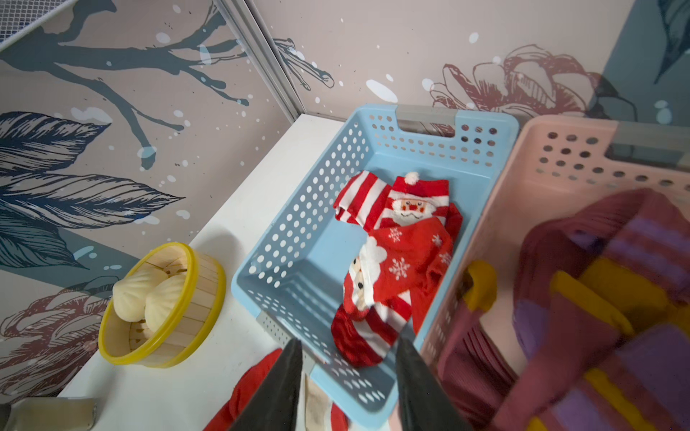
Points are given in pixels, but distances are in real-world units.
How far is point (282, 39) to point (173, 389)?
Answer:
583 mm.
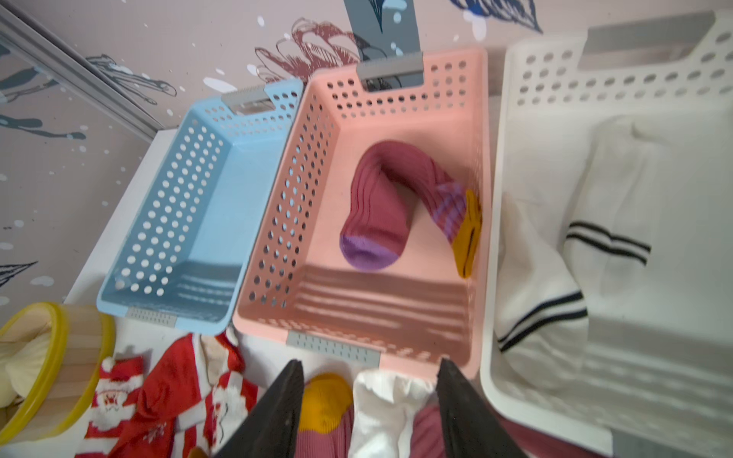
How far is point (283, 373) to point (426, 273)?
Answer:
209 mm.
